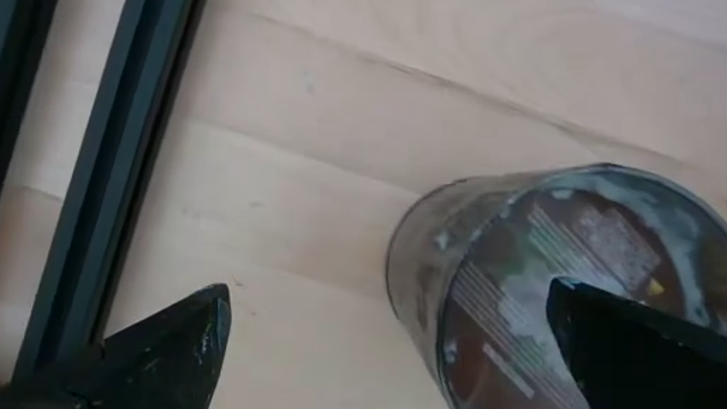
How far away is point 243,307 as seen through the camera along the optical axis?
18.2 centimetres

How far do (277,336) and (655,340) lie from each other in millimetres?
140

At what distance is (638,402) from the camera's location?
8.0 cm

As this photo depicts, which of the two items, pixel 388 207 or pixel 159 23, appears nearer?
pixel 159 23

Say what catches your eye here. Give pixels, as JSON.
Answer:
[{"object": "silver tin", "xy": [509, 297]}]

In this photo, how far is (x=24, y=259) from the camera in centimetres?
16.7

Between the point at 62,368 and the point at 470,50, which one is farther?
the point at 470,50

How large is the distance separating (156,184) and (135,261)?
0.032 m

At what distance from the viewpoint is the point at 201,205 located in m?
0.179

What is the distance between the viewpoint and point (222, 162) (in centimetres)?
17.9

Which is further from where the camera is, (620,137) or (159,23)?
(620,137)

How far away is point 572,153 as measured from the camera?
0.191 m

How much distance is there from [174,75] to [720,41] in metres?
0.220

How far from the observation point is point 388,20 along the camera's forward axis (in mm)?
183

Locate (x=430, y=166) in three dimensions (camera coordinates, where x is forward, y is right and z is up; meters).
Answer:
(0.187, 0.027, 0.015)

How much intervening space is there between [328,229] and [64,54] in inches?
4.73

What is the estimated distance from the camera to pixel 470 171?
0.618ft

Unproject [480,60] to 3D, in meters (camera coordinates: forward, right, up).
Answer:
(0.187, 0.046, 0.058)
